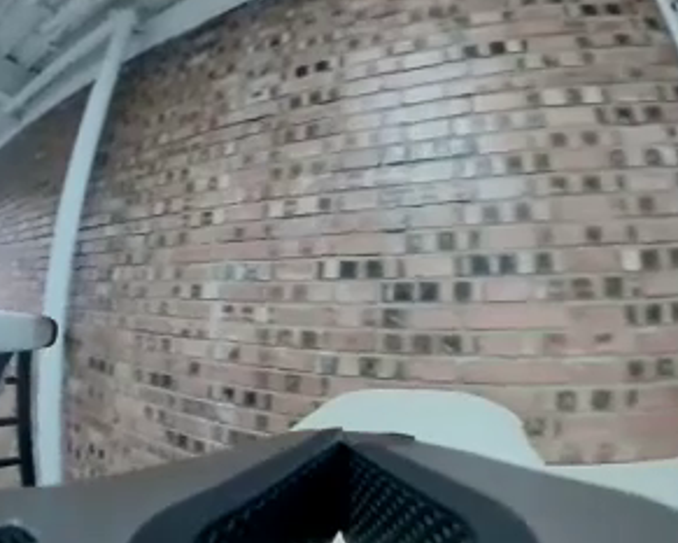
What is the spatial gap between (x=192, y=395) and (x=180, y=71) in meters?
1.326

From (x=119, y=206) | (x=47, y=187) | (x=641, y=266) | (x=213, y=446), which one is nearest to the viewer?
(x=641, y=266)

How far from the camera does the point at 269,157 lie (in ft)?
3.501

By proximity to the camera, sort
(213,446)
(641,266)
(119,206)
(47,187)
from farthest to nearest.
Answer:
(47,187) > (119,206) > (213,446) > (641,266)

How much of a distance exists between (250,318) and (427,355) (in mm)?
512

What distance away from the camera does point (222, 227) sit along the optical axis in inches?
43.21

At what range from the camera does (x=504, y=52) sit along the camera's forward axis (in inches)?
32.69

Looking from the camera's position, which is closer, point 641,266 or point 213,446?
point 641,266

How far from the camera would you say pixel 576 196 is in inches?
28.68

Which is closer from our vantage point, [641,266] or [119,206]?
[641,266]

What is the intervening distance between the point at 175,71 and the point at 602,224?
168.5cm

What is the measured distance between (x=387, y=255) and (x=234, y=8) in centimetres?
131.9

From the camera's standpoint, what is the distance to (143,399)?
113.4cm

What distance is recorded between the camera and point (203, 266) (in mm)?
1102

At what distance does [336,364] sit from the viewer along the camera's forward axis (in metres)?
0.890

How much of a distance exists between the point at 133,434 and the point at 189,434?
0.994 ft

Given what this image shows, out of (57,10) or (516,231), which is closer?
(516,231)

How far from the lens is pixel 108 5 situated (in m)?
1.500

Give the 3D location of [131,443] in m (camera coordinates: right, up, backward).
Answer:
(-0.774, -0.650, -1.138)

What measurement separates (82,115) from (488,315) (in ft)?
7.533

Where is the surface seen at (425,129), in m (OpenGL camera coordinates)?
(0.233, 0.383, -0.890)

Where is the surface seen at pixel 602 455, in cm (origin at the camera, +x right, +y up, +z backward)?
(58.9, -42.0, -63.1)

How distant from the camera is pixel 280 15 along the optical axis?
116.5cm
